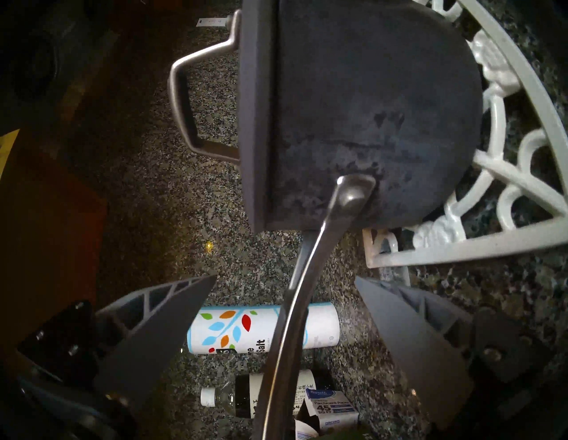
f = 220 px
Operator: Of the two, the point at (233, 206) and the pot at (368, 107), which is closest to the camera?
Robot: The pot at (368, 107).
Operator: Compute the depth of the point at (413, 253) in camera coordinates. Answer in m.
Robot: 0.136 metres.
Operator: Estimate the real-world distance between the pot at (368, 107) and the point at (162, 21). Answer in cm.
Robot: 110.4 centimetres.
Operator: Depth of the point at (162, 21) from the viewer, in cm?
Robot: 67.4 centimetres.
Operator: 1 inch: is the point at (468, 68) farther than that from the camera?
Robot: Yes.
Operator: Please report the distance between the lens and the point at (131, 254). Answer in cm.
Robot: 42.1 centimetres.
